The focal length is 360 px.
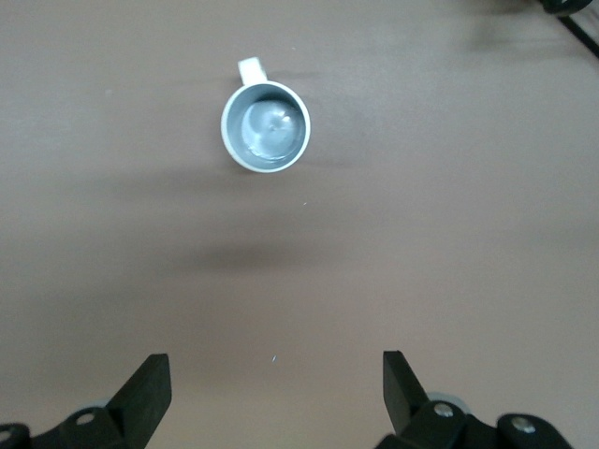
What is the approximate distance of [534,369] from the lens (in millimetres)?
514

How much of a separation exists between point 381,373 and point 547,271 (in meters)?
0.263

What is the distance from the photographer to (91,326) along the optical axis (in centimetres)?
50.1

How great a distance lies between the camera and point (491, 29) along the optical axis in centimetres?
39.9

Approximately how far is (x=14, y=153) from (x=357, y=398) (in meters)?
0.559

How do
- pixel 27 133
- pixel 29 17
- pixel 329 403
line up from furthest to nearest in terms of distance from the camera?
pixel 329 403 > pixel 27 133 > pixel 29 17

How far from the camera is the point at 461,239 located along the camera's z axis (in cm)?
46.3

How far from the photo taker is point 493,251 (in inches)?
18.40

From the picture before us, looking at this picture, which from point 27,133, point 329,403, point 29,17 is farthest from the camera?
point 329,403

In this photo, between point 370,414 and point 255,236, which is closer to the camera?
point 255,236

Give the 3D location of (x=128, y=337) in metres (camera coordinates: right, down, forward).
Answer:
(-0.243, 0.156, 0.505)

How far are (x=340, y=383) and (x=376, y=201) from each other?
0.891ft

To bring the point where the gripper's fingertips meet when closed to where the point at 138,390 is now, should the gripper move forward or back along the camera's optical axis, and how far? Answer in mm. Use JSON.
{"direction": "back", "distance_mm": 43}

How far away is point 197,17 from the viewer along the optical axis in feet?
1.310

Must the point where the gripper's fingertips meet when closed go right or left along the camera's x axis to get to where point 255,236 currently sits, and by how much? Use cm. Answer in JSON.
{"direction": "left", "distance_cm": 4.9}

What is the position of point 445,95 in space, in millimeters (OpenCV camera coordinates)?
(166, -151, 418)

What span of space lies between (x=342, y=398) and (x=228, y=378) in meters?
0.168

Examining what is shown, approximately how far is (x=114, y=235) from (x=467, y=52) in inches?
18.93

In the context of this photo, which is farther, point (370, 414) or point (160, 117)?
point (370, 414)

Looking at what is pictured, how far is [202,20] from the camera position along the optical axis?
0.400 metres

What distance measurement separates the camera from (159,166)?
0.443 m

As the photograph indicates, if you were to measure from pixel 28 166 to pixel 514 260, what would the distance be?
0.628 m

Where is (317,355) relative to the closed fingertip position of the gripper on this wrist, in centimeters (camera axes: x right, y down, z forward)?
(3.3, 12.4, 34.6)

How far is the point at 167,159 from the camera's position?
44.0cm

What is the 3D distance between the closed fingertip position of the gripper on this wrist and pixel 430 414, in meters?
0.078

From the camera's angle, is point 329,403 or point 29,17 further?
point 329,403

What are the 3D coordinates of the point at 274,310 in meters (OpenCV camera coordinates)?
(-0.037, 0.114, 0.492)
